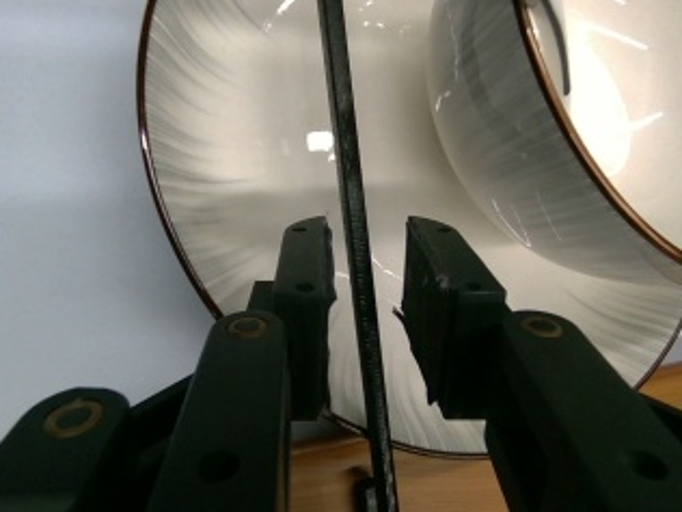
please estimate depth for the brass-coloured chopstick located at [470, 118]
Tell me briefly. There isn't a brass-coloured chopstick in this view.
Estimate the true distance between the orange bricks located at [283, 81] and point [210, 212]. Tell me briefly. The camera can't see the orange bricks from here.
depth from camera for point [512, 46]
Tell me briefly. Depth: 8.5 centimetres.
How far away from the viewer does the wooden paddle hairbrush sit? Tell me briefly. There isn't a wooden paddle hairbrush in this view.
How far from point [244, 221] is the thin black chopstick located at [346, 160]? Tell me briefly. Estimated: 4.3 centimetres.
Locate a white saucer and estimate the distance from the camera (centimetres). [234, 160], 12.9 centimetres
please estimate depth for point [562, 240]
Tell me briefly. The depth is 10.5 centimetres.
